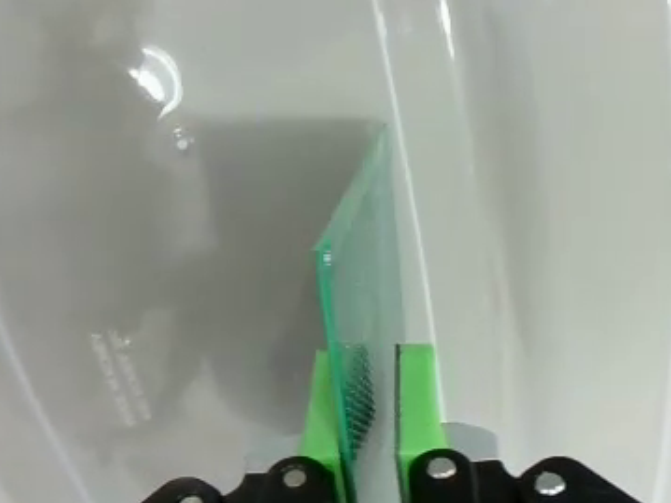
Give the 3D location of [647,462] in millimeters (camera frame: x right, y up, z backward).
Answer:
(146, -102, -287)

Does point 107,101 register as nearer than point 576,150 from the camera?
Yes

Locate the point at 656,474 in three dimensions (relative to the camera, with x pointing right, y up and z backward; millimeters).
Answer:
(155, -111, -294)

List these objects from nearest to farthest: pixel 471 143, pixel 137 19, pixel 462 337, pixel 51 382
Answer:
pixel 137 19
pixel 51 382
pixel 471 143
pixel 462 337

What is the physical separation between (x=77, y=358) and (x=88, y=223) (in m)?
0.038

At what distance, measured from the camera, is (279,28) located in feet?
0.532

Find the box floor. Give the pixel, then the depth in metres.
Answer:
[99,114], 0.153 metres

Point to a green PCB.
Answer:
(367, 245)

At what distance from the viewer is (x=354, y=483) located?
0.373ft

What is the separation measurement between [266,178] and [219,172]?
0.013 meters

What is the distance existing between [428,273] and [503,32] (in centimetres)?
7.5

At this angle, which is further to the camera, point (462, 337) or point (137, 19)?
point (462, 337)

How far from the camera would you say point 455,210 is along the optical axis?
19.9 centimetres

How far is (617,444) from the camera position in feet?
0.888

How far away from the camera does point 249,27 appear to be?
0.523 ft

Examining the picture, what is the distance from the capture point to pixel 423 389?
5.15 inches

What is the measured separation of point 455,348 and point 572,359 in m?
0.056

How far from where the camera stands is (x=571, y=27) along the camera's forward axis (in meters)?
0.193

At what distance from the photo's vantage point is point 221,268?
0.178m
